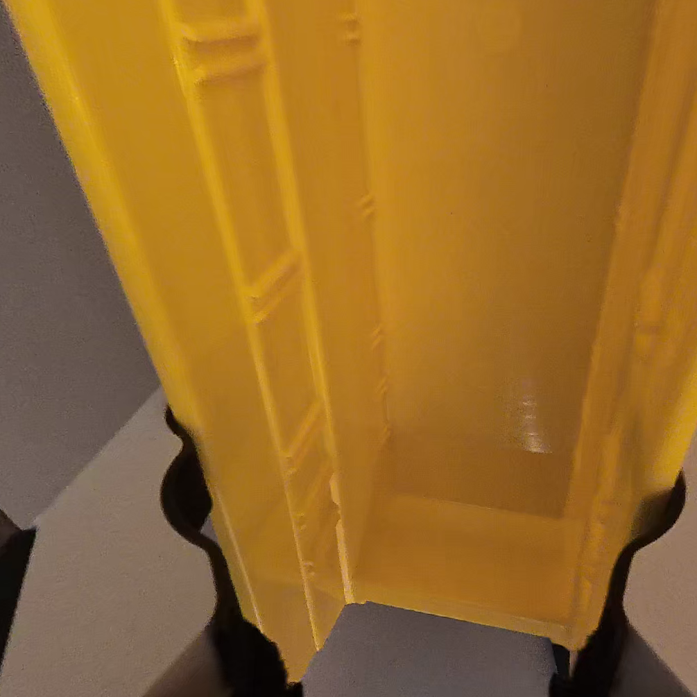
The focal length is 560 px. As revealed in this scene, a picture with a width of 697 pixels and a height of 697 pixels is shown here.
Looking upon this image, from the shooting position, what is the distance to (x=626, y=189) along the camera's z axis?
0.483 feet

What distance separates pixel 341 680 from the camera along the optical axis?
0.367 meters

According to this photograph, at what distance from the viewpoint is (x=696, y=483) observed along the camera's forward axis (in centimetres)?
8.2

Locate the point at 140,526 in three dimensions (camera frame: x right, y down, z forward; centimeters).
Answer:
(-3.1, 2.8, 8.7)

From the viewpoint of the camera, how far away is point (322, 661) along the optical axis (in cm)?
36.0

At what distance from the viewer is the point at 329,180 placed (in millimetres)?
147

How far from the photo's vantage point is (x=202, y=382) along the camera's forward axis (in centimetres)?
11.1

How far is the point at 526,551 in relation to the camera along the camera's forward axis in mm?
196

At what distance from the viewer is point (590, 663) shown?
0.071 meters

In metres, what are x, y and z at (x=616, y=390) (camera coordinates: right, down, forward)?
(0.062, 0.010, 0.120)

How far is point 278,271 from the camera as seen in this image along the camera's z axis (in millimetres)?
130

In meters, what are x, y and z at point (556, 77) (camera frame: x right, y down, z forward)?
(0.055, -0.069, 0.147)
